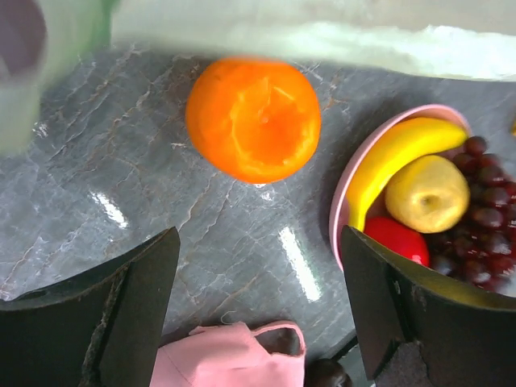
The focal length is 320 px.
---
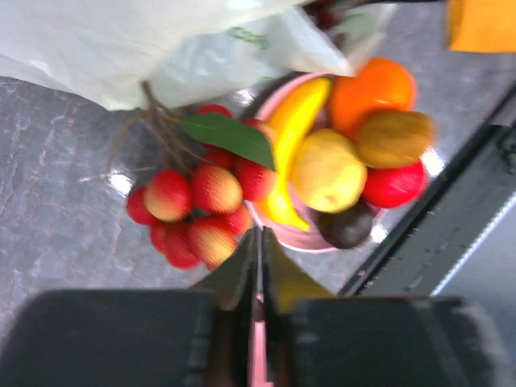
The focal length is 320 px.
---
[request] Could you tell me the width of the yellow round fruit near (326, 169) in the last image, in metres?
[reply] 0.075 m
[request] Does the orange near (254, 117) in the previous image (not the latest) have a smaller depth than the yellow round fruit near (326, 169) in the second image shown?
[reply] yes
